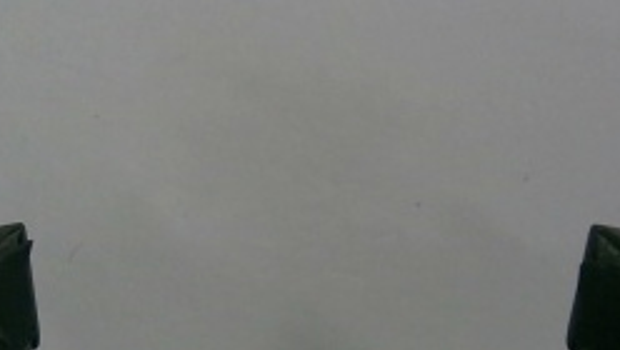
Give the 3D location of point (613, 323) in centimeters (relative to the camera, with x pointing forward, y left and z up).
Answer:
(8.3, -4.4, -2.2)

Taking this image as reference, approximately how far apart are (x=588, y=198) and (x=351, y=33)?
0.334 feet

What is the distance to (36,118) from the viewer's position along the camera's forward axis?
0.610 feet

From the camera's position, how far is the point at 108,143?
0.182 metres

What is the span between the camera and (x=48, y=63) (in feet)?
0.656

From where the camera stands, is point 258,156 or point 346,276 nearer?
point 346,276

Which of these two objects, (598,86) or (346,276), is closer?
(346,276)

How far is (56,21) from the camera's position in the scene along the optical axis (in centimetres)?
21.3

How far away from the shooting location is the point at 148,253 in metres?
0.162

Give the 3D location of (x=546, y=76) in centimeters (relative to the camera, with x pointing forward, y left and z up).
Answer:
(21.1, -8.5, 3.5)

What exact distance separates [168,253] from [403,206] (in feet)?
0.248

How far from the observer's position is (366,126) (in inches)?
7.61

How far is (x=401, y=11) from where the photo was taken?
22.6 centimetres

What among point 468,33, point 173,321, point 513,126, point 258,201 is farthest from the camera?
point 468,33

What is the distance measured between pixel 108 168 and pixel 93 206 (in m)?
0.015

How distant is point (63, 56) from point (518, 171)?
0.169 metres

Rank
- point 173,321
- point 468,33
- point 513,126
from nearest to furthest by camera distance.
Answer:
point 173,321
point 513,126
point 468,33

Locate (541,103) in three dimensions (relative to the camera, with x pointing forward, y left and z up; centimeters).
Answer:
(20.4, -8.1, 2.5)

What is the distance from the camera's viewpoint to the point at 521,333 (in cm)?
15.8

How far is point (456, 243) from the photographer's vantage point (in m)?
0.171

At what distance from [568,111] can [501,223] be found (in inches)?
2.16

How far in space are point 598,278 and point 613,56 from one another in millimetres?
162
